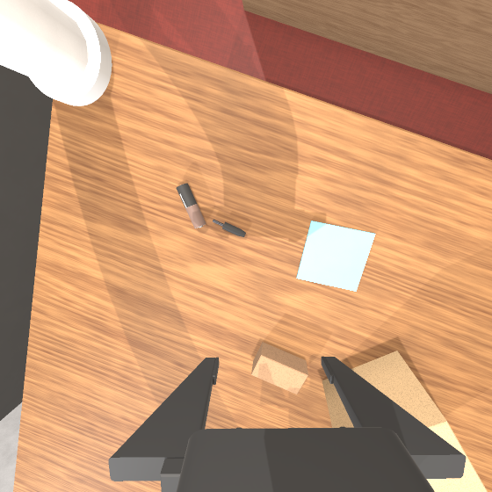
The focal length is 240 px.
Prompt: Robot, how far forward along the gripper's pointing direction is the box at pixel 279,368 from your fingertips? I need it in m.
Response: approx. 0.13 meters

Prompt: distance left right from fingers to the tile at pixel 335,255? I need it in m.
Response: right 0.09 meters

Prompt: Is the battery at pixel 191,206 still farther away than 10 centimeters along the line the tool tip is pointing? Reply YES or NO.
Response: YES

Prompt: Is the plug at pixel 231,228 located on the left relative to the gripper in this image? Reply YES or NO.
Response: YES

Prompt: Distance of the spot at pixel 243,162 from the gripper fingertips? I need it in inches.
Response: approx. 8 inches

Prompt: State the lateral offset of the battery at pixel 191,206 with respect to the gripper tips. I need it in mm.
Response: left 76 millimeters

